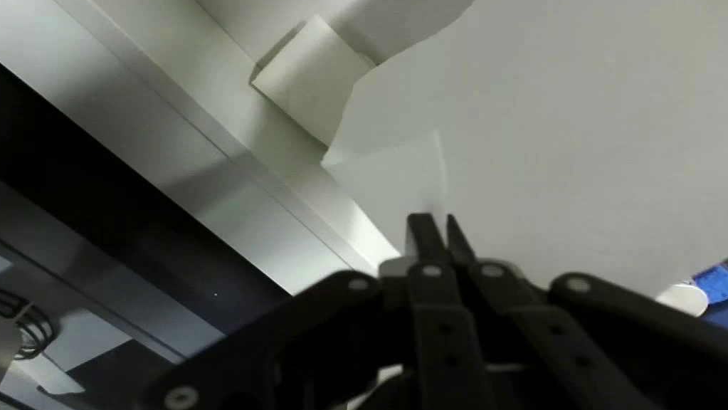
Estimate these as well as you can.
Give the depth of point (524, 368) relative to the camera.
99 mm
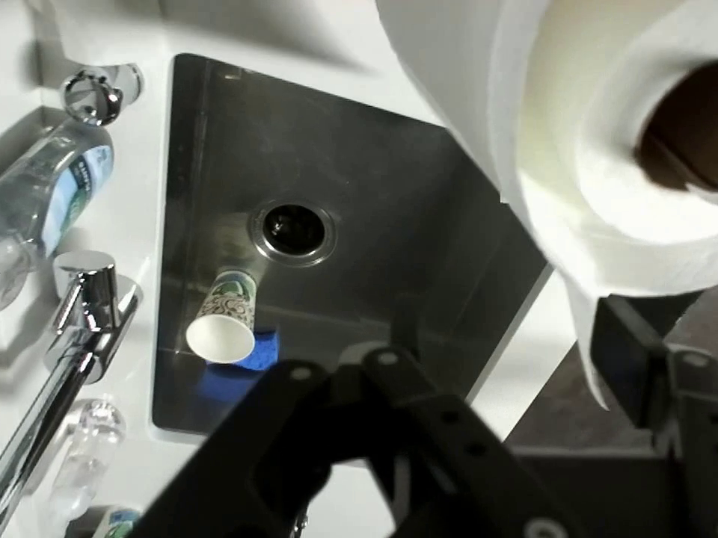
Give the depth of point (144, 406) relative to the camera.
738 mm
